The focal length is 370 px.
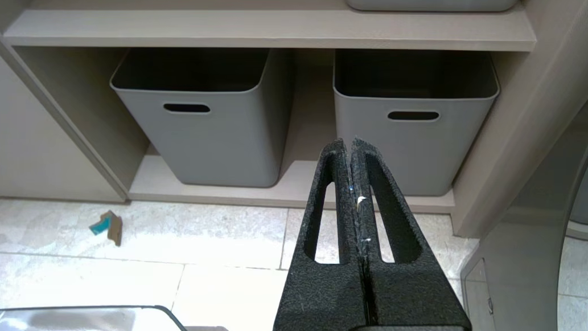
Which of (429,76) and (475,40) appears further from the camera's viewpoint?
(429,76)

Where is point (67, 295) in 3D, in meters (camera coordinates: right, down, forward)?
(-0.451, 0.260, 0.769)

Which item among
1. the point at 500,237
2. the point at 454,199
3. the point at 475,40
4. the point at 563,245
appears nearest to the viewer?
the point at 563,245

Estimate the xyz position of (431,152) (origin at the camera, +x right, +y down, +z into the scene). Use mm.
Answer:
(251, -25, 660)

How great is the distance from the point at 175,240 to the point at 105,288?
0.158 meters

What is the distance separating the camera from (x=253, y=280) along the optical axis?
752 mm

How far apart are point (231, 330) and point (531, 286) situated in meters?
0.511

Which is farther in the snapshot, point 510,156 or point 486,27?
point 510,156

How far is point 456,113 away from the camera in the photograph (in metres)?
0.568

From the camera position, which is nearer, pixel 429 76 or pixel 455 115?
pixel 455 115

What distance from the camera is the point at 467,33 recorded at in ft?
1.522

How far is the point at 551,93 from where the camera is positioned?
444 millimetres

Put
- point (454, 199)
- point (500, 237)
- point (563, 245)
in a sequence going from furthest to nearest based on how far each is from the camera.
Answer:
point (454, 199) > point (500, 237) > point (563, 245)

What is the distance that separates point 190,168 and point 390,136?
0.423 metres

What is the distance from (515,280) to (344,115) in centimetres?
34.4

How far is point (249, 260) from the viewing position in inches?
30.63

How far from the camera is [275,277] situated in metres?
0.752

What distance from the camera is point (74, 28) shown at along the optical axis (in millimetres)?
537

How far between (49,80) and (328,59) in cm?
67.6

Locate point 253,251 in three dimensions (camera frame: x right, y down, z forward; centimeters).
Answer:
(-8.4, 17.9, 78.9)

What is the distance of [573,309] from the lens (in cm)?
34.9

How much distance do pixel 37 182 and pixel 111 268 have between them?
25.0cm

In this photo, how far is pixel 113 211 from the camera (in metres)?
0.873
